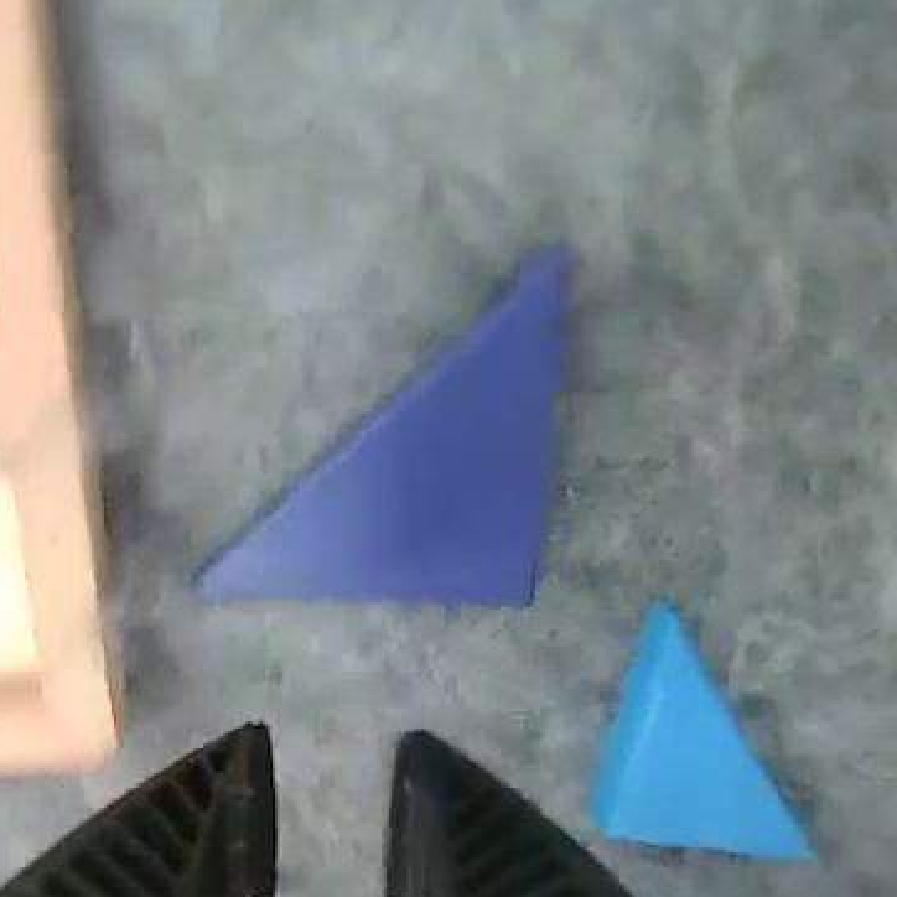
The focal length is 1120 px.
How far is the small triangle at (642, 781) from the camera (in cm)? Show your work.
True span ~ 2.4 cm
Endpoints: (592, 811), (736, 728)
Apparent span = sqrt((736 - 592)**2 + (811 - 728)**2) = 166 px
Distance = focal length * true span / apparent span = 1120 * 2.4 / 166 = 16.2 cm
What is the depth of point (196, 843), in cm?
10.8
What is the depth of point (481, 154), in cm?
14.7
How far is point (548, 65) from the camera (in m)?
0.144
